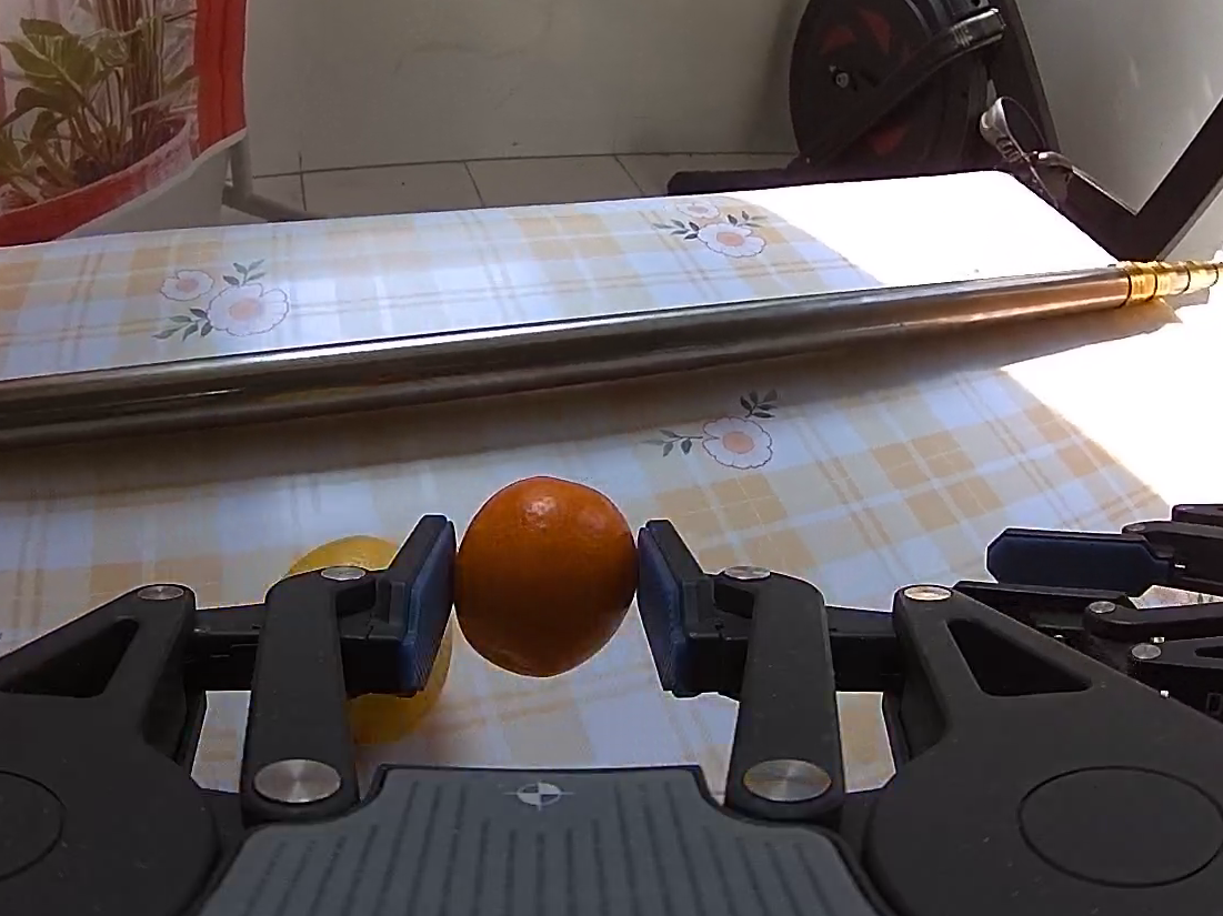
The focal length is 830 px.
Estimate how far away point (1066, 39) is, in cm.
112.1
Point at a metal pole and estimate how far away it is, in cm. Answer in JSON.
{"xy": [300, 383], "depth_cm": 31.1}
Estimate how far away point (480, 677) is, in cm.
24.7
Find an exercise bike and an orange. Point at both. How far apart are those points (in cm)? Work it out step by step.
Exercise bike: at (911, 52), depth ≈ 114.6 cm
Orange: at (547, 559), depth ≈ 13.5 cm
Difference in the image plane ≈ 74.8 cm
Depth difference = 114.6 − 13.5 = 101.1 cm
Distance = √(difference in the image plane² + depth difference²) = √(74.8² + 101.1²) = 125.8 cm
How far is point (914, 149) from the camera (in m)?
1.177
